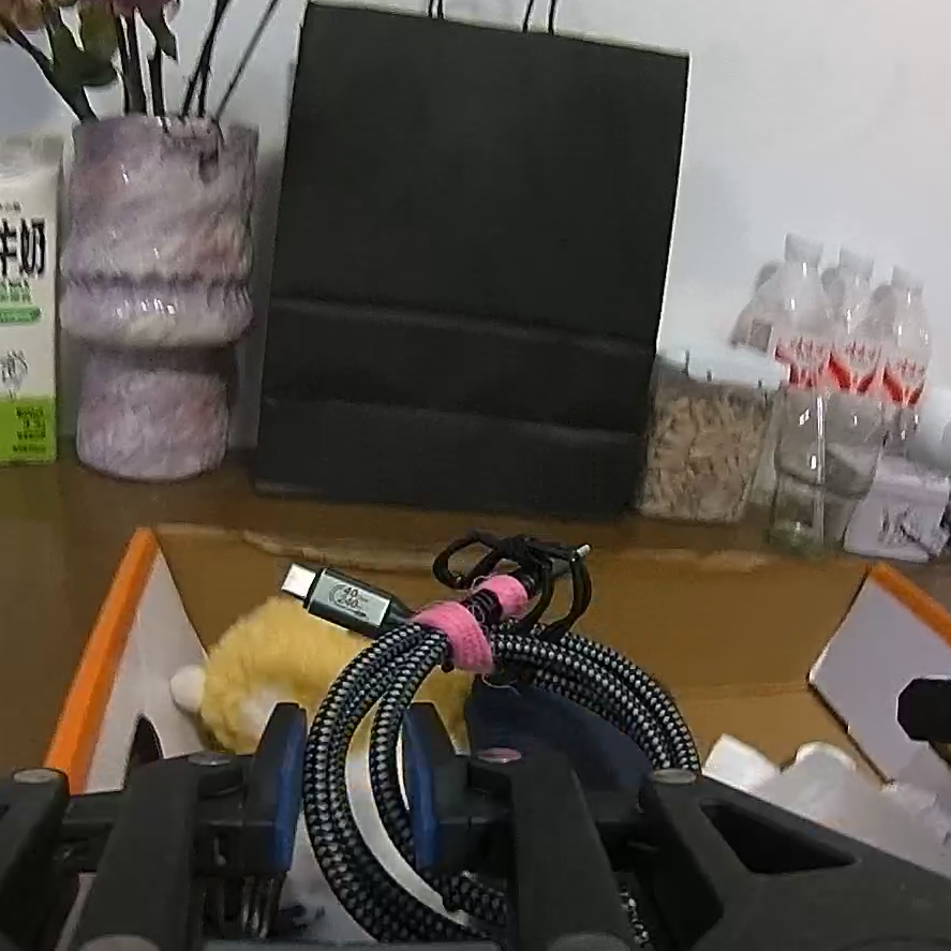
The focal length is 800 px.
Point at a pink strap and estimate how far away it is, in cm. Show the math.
Pixel: (448, 618)
Edges: (431, 604), (491, 671)
Size in the image = sqrt((491 - 431)^2 + (671 - 604)^2) = 90 px
Physical size ≈ 2.1 cm
Depth = focal length * physical size / size in the image = 800 * 2.1 / 90 = 18.7 cm
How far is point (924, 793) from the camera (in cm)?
25.7
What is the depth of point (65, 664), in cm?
32.9
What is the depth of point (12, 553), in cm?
42.1
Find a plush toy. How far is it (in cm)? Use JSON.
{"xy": [276, 656], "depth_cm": 25.4}
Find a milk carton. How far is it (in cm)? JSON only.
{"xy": [8, 191], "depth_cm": 47.2}
